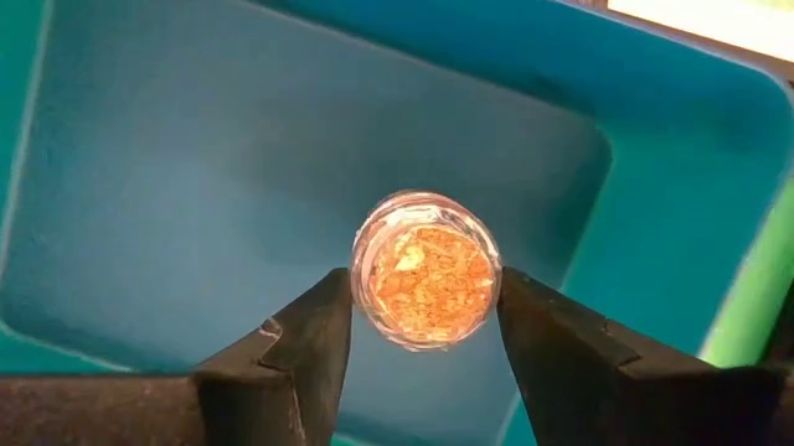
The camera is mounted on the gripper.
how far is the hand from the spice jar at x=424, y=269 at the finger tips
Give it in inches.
0.3 in in a straight line.
